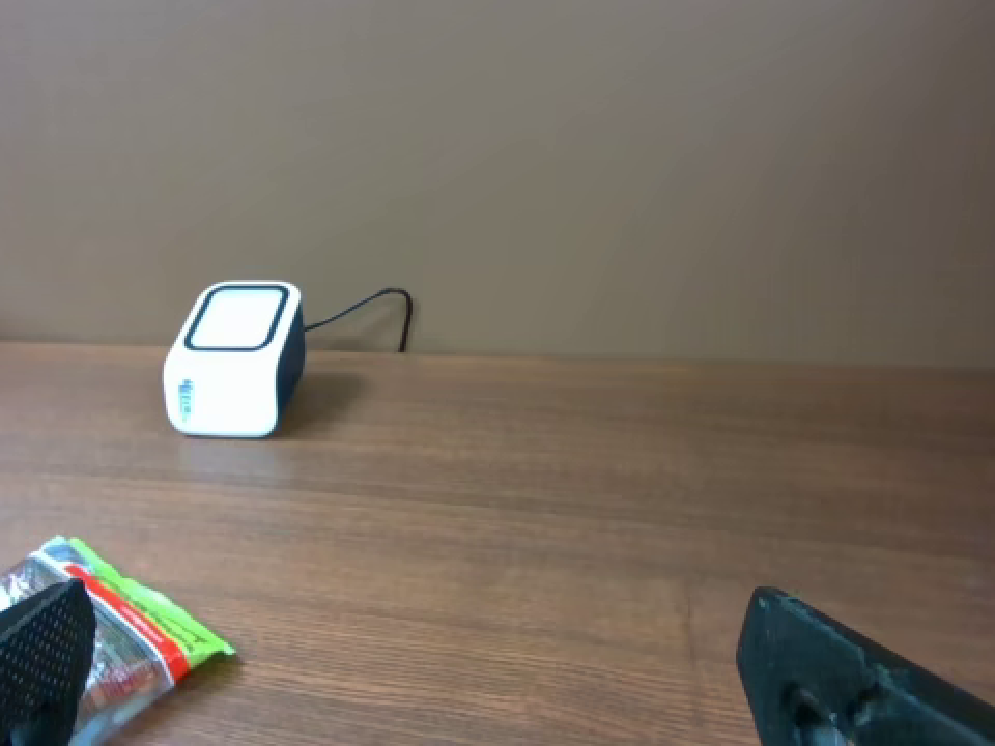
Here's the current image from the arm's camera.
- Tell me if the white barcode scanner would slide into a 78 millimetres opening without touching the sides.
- no
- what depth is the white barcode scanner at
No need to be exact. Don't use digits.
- five hundred three millimetres
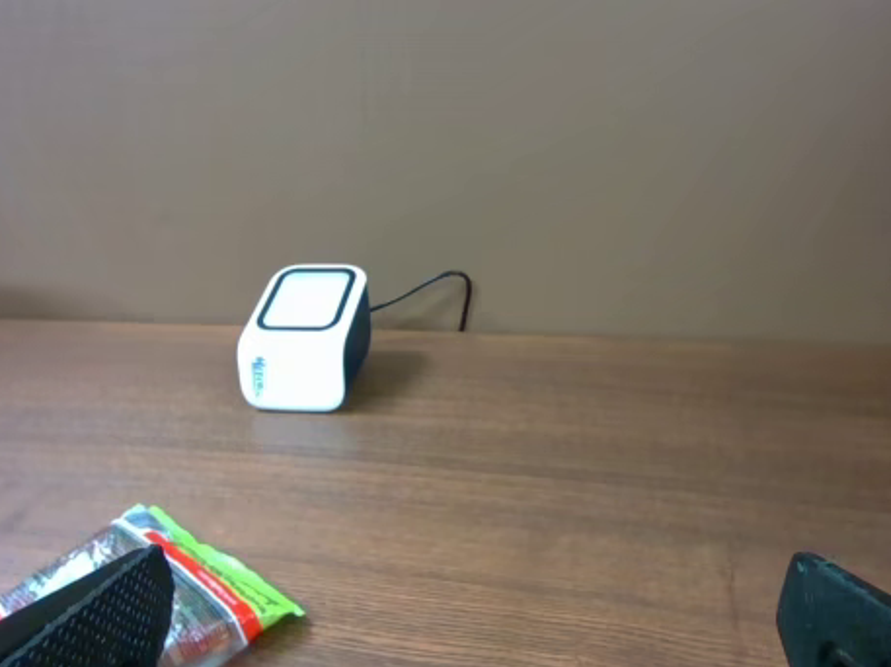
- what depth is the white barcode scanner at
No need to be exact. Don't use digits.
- four hundred ninety-two millimetres
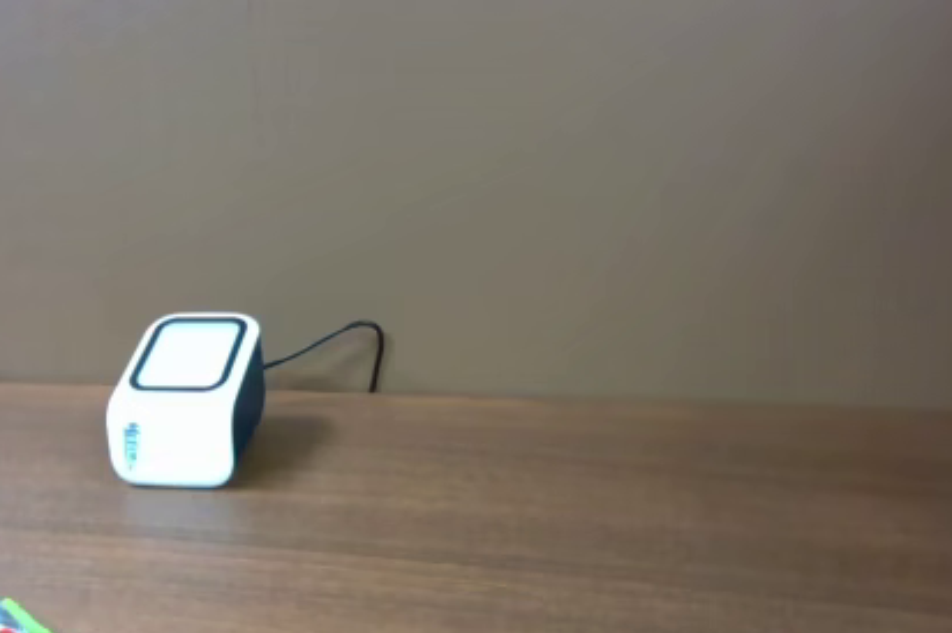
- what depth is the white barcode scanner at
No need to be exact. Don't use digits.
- four hundred ninety-seven millimetres
